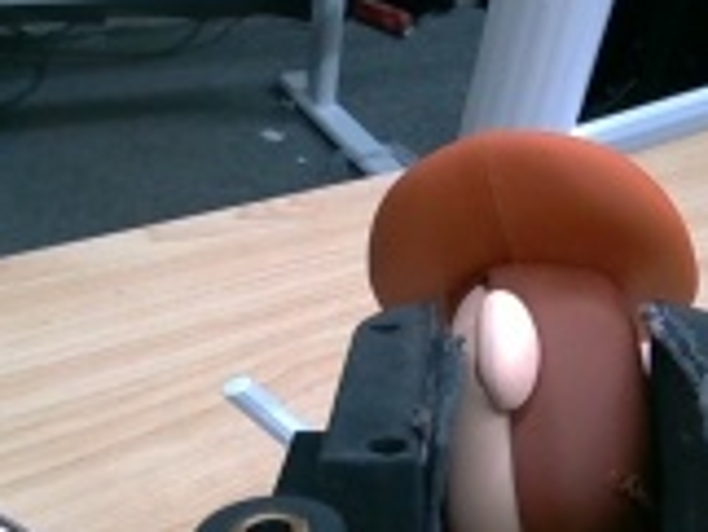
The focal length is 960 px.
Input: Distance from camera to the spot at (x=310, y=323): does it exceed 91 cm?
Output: nope
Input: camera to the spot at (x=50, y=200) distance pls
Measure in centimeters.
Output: 159.2 cm
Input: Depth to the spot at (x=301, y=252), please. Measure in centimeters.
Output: 46.5 cm
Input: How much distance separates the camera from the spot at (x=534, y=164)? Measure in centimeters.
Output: 10.2 cm
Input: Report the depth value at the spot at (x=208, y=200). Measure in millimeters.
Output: 1642 mm
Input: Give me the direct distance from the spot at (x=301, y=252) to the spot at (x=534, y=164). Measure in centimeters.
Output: 36.6 cm
